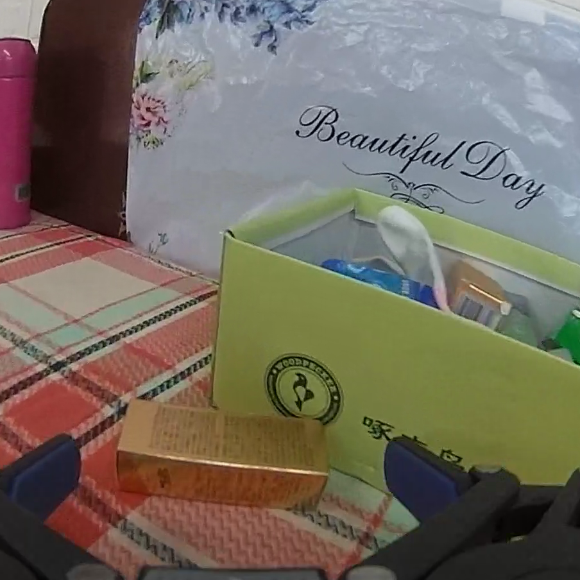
| the brown box seen at 213,455 grip opening | 0.036 m |
| the brown box seen at 213,455 measured length | 0.079 m |
| camera proximity the pink bottle vs the green box seen at 383,362 | The green box |
